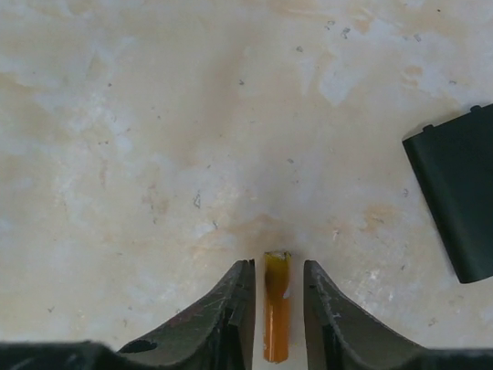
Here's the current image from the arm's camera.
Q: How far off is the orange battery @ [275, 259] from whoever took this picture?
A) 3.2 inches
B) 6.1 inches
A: B
